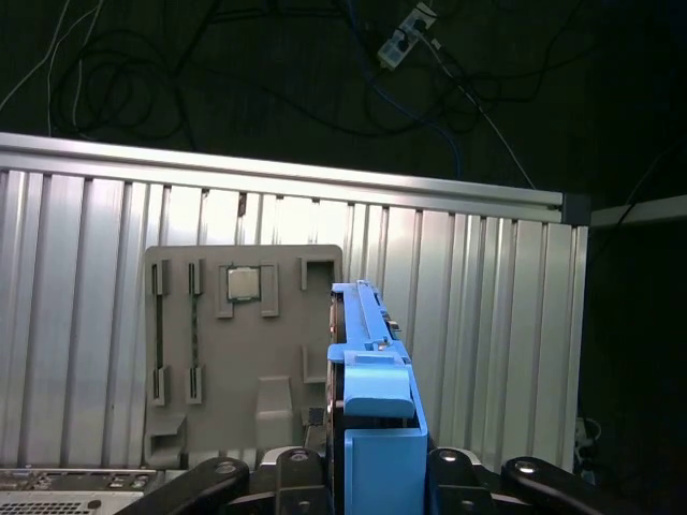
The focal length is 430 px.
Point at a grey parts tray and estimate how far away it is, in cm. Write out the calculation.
Pixel: (237, 315)
Edge pixels: (243, 246), (244, 447)
Span in pixels = sqrt((244 - 243)^2 + (447 - 246)^2) = 201 px
Physical span ≈ 21.5 cm
Distance = focal length * physical span / span in pixels = 430 * 21.5 / 201 = 46.0 cm
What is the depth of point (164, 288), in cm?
42.8
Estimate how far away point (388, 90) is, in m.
1.343
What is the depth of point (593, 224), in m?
1.253
